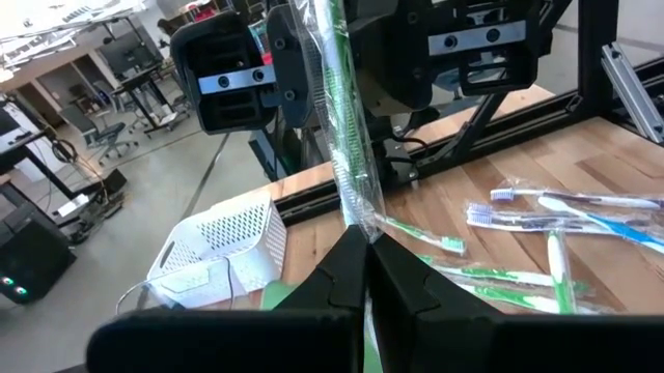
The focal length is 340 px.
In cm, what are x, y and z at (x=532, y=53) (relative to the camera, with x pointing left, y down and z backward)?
(-9.8, -6.7, -16.4)

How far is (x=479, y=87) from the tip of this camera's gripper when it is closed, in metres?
0.125

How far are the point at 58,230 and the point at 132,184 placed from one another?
1184mm

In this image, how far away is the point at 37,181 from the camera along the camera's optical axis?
3.661 metres

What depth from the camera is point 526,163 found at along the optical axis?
19.96 inches

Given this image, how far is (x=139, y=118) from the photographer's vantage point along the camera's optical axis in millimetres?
5378

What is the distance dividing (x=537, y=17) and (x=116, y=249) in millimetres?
3412

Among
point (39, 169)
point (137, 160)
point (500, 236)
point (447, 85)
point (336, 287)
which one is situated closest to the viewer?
point (336, 287)

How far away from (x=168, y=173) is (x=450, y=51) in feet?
14.036

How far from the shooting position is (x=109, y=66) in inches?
188.54

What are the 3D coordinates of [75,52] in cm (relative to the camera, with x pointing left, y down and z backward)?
(358.1, -189.9, -459.4)

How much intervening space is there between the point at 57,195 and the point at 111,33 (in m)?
2.510

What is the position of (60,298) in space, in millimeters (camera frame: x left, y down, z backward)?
(2101, 843, -2552)

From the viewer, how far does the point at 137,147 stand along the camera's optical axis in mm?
5128

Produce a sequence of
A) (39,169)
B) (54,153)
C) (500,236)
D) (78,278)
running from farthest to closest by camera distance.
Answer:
(54,153) → (39,169) → (78,278) → (500,236)

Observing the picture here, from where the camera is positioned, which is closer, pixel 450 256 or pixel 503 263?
pixel 503 263

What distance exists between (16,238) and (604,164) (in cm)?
360.8

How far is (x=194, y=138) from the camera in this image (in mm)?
4723

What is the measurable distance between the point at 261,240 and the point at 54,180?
4250 millimetres

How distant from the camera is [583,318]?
3.5 cm

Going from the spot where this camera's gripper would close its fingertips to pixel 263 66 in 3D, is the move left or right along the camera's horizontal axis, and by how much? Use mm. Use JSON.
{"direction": "left", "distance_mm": 49}

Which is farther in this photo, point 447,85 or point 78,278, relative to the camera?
point 78,278

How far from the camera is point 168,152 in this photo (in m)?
4.563

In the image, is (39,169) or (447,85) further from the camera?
(39,169)

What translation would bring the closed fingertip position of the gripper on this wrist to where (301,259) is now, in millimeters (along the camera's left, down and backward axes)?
(62, 92, -423)

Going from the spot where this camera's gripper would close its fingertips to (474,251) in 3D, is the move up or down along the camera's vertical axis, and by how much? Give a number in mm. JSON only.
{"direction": "down", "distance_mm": 58}

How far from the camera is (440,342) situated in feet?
0.161
